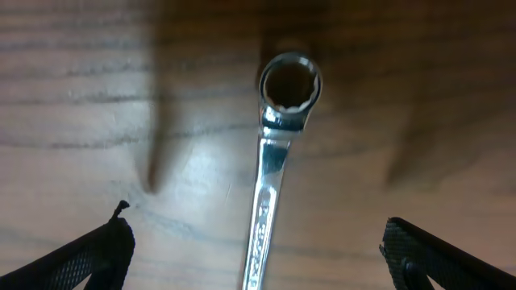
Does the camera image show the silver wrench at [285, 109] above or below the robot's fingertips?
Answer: Above.
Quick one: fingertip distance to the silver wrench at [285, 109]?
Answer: 4.9 cm.
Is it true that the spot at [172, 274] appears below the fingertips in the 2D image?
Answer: Yes.
